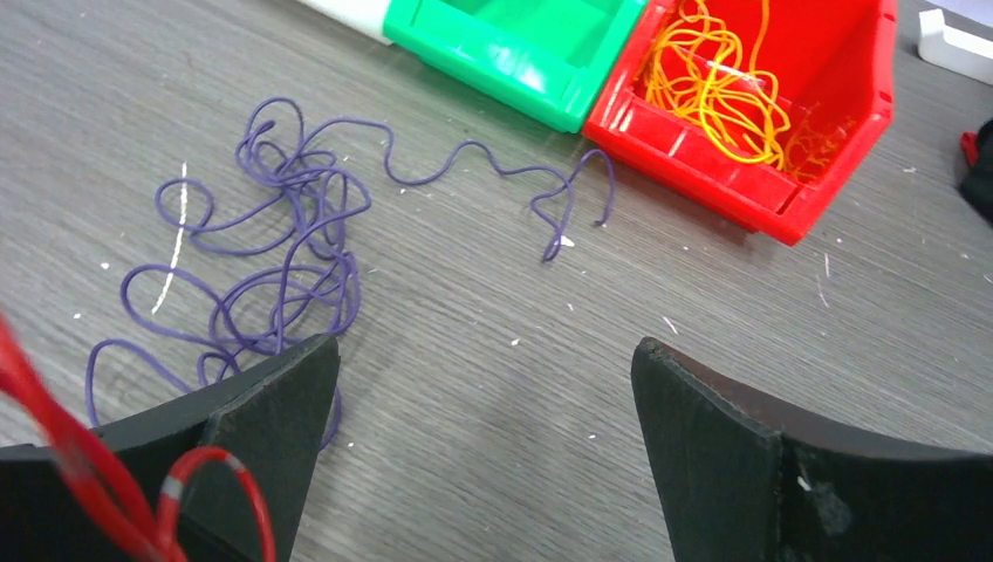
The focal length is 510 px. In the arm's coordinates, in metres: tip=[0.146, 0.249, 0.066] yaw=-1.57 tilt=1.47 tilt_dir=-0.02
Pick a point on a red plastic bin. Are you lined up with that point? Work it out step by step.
Red plastic bin: at (826, 53)
Where the gripper would land if lowered straight down: (458, 416)
Gap right in the picture ≈ 0.219 m
Gap up in the picture ≈ 0.227 m
Picture right, in the arm's axes = (cos(yaw), sin(yaw)) = (cos(-1.57), sin(-1.57)) = (0.001, -1.000)
Picture up, in the arm's axes = (-sin(yaw), cos(yaw)) = (1.000, 0.001)
Move = gap right × picture right + gap up × picture up = 0.219 × (0.001, -1.000) + 0.227 × (1.000, 0.001) = (0.227, -0.219) m
Target = tip + move = (0.146, 0.249) + (0.227, -0.219) = (0.373, 0.030) m
Distance to move = √(0.227² + (-0.219)²) = 0.315 m
Lined up (within 0.02 m)? 0.315 ≥ 0.02, so no
